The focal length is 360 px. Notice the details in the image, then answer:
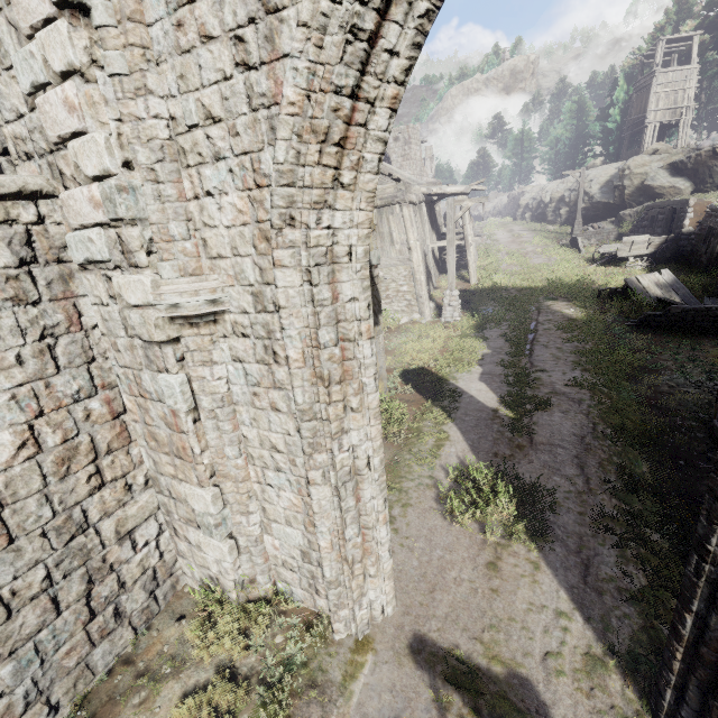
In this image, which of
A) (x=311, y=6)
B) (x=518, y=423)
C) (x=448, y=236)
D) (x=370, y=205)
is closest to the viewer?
(x=311, y=6)

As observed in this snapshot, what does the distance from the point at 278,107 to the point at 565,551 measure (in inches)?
271

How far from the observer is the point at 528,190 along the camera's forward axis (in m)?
46.1

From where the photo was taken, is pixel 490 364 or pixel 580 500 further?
pixel 490 364

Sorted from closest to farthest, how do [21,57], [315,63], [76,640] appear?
1. [315,63]
2. [21,57]
3. [76,640]

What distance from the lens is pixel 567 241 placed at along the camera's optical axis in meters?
25.5

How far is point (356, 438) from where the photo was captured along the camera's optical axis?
13.2ft

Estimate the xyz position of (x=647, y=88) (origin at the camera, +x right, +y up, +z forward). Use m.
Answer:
(24.78, 23.24, 30.80)

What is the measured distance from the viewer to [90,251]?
13.3 feet

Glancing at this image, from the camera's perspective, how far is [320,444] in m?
3.98

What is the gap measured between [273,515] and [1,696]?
3392 mm

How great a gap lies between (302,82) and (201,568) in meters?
6.45

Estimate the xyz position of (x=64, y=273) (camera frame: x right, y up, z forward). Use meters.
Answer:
(-3.51, 1.02, 4.27)

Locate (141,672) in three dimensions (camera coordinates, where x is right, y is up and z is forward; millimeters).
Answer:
(-3016, -4357, 4988)

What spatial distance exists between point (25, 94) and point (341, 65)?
11.9 feet

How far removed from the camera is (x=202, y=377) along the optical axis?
4402mm

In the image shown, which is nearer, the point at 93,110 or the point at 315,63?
the point at 315,63

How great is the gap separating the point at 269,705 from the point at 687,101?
153ft

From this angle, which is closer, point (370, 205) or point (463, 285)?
point (370, 205)

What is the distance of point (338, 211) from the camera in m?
3.22

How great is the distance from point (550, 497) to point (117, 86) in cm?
825

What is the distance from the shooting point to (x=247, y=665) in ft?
16.0

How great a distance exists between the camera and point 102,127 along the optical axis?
3.43 meters
